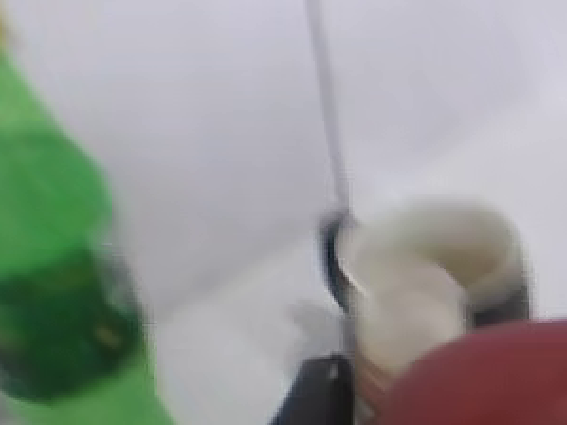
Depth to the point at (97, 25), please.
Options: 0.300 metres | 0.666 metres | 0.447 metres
0.447 metres
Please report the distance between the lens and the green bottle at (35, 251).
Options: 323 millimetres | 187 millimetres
323 millimetres
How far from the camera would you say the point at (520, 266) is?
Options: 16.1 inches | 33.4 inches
16.1 inches
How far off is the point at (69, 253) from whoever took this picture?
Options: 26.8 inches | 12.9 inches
12.9 inches
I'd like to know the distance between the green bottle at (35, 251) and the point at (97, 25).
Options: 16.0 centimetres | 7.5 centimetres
16.0 centimetres
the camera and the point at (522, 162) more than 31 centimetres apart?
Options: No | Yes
Yes
